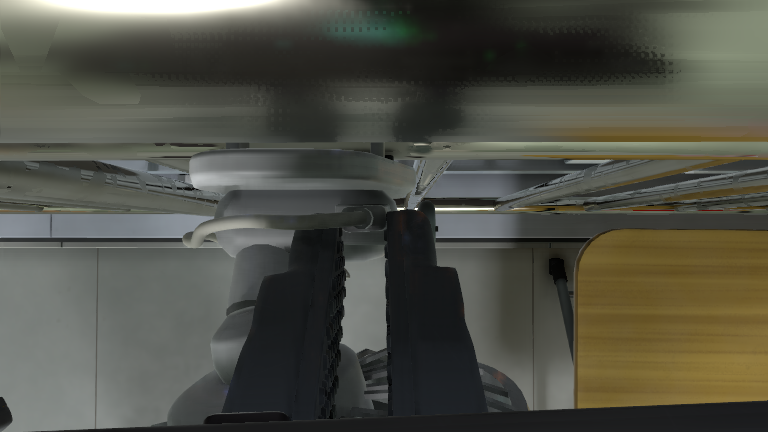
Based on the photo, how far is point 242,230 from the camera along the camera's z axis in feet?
0.623

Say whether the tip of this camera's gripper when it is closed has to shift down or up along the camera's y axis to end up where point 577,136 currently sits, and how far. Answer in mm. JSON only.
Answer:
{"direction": "up", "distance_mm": 18}

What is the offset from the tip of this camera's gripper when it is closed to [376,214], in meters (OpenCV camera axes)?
(0.003, -0.008, -0.004)

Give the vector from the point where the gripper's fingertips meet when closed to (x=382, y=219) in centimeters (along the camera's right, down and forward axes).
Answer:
(0.4, -0.7, -0.4)

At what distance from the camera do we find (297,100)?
75 mm

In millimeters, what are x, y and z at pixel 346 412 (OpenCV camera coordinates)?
(-10, 50, 165)

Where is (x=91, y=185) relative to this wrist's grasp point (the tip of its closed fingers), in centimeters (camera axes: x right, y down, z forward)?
(-21.2, -3.0, 31.4)

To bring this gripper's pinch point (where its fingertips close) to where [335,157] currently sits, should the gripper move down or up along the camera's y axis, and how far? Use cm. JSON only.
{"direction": "up", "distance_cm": 2.1}

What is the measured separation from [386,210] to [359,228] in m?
0.013

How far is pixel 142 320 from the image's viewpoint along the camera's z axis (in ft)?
3.892

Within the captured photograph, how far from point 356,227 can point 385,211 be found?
10mm

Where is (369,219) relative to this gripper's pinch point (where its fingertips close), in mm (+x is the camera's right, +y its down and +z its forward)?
(1, -7, -9)

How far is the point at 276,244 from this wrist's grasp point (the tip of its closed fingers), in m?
0.038

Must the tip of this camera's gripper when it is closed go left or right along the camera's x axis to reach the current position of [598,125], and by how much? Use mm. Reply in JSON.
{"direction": "right", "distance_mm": 31}

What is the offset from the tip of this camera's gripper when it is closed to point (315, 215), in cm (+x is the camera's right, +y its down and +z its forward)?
(-1.1, -0.8, -1.9)

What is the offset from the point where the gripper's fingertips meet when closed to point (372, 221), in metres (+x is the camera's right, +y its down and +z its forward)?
(0.002, -0.006, -0.005)

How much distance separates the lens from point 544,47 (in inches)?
2.70

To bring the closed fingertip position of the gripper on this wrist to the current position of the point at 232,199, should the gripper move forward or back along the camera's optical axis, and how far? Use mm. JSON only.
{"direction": "forward", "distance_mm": 29}

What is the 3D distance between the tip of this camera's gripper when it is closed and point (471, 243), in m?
0.899
